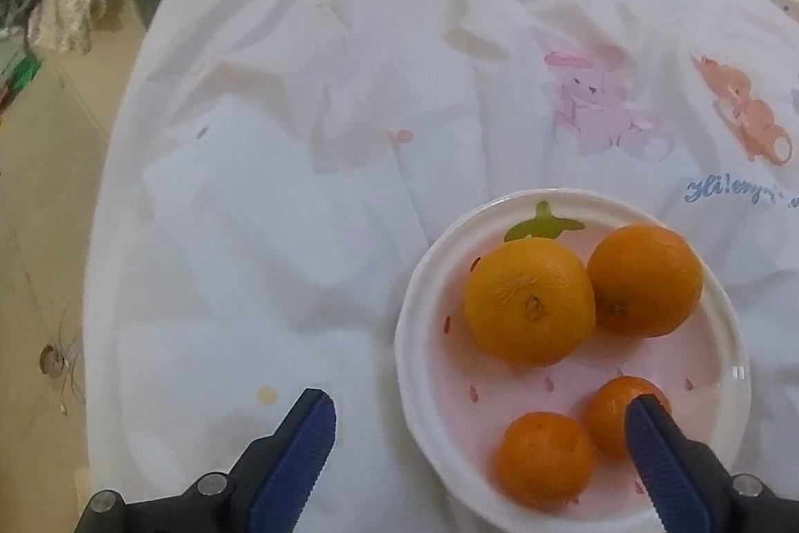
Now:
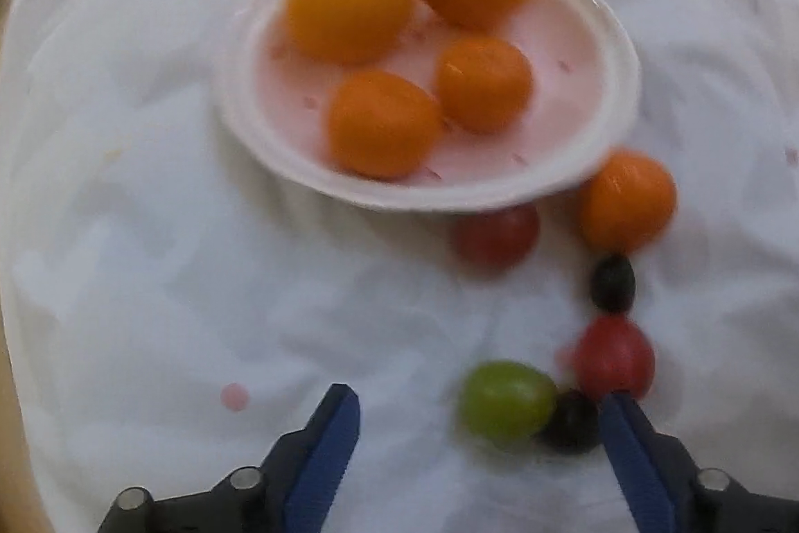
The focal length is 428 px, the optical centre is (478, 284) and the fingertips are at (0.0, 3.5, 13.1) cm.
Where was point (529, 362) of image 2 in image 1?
out of view
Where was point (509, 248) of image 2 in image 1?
out of view
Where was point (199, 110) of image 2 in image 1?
[363, 367]
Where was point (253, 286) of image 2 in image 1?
out of view
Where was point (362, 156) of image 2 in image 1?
[528, 492]
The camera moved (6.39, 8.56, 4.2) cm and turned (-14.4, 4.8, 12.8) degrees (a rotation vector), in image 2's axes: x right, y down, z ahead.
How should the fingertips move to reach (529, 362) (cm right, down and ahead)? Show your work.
Same point in image 1: out of view, so can't triangulate
Depth ≈ 16.0 cm
Right of the camera = (x - centre x) × depth / focal length = (529 - 478) × 16.0 / 428 = 1.9 cm
Down from the camera = (y - centre y) × depth / focal length = (362 - 284) × 16.0 / 428 = 2.9 cm
From the fingertips = (right, down, depth) - fingertips = (1.9, 2.9, 16.0) - (0.0, 3.5, 13.1) = (1.9, -0.6, 2.9) cm
Would closing now pinch that exact spot? no
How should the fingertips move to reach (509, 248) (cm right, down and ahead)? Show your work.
Same point in image 1: out of view, so can't triangulate
Depth ≈ 15.7 cm
Right of the camera = (x - centre x) × depth / focal length = (509 - 478) × 15.7 / 428 = 1.1 cm
Down from the camera = (y - centre y) × depth / focal length = (248 - 284) × 15.7 / 428 = -1.3 cm
From the fingertips = (right, down, depth) - fingertips = (1.1, -1.3, 15.7) - (0.0, 3.5, 13.1) = (1.1, -4.8, 2.6) cm
Would closing now pinch that exact spot? no
